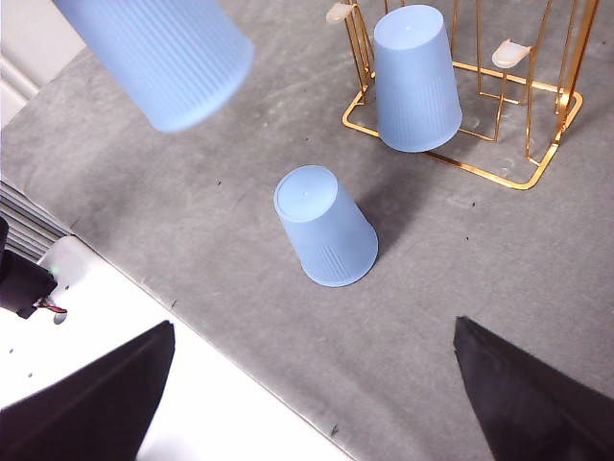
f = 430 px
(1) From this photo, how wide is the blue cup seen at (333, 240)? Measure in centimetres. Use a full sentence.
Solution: A gripper closing on the blue cup seen at (333, 240) needs an opening of about 6.6 centimeters.
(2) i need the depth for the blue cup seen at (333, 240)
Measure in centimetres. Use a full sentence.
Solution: The blue cup seen at (333, 240) sits 36.8 centimeters from the camera.
